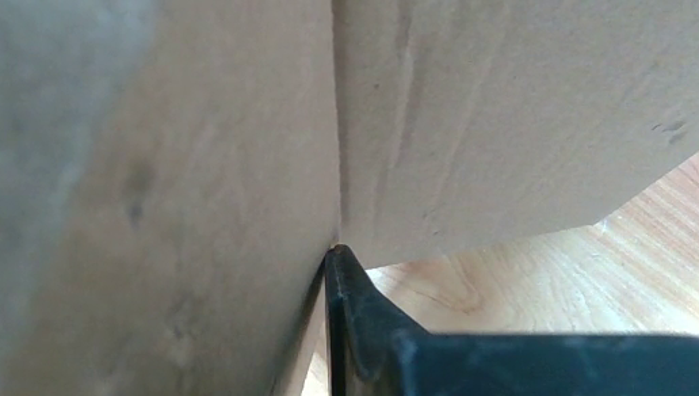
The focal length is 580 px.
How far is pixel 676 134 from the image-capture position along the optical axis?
14.5cm

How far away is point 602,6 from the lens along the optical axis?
87mm

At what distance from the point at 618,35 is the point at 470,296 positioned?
142mm

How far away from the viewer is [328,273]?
0.397 ft

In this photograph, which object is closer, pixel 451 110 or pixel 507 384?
pixel 507 384

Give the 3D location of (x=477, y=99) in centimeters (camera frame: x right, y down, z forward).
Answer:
(2.2, -1.7, 10.3)

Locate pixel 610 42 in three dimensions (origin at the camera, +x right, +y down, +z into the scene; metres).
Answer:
(0.043, -0.026, 0.097)

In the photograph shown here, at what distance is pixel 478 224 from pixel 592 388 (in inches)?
5.69

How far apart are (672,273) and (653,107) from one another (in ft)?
0.351

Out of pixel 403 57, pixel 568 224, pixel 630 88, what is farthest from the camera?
pixel 568 224

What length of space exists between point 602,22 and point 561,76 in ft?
0.046

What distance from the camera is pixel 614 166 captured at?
0.156 meters

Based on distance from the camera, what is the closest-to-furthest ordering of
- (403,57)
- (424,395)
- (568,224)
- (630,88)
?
(424,395) < (403,57) < (630,88) < (568,224)

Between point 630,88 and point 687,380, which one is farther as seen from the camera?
point 630,88

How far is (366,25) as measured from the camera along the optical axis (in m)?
0.076

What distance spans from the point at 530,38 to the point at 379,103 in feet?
0.083

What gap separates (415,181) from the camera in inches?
5.04

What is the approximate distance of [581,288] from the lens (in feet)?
0.704

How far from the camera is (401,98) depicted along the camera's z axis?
9.5 centimetres

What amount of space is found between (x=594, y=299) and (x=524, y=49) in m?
0.148

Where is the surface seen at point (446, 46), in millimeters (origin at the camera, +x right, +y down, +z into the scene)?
(14, -22, 86)

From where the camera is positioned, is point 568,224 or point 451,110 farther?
point 568,224

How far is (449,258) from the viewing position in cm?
22.8
